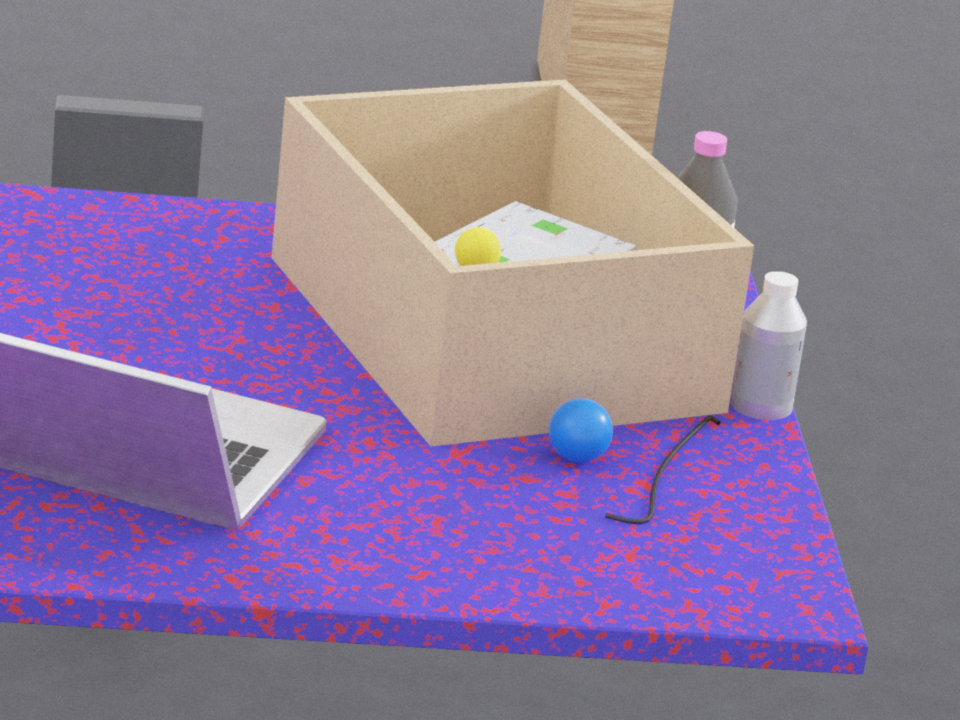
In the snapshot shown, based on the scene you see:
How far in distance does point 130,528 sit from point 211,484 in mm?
86

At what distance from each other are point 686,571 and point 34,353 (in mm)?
576

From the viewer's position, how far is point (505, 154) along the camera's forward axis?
323.7cm

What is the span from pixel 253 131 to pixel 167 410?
3180 mm

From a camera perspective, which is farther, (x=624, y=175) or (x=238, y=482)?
(x=624, y=175)

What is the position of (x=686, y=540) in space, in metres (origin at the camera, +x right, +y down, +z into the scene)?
(0.176, 0.154, 2.769)

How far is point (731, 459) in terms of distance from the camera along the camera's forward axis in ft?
9.553

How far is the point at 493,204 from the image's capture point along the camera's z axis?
3.258 m

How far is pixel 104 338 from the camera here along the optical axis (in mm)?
2994

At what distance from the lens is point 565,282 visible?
9.358 ft

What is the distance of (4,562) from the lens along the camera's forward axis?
261.4 cm

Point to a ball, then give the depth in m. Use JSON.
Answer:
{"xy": [477, 247], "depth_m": 2.939}

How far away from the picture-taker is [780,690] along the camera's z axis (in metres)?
4.228

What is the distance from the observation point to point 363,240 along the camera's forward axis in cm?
297.1

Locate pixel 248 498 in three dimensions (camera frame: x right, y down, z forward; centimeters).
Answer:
(-19.5, 11.7, 272.8)

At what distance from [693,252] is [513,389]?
0.203 meters

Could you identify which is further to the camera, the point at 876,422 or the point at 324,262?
the point at 876,422

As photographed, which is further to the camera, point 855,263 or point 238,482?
point 855,263
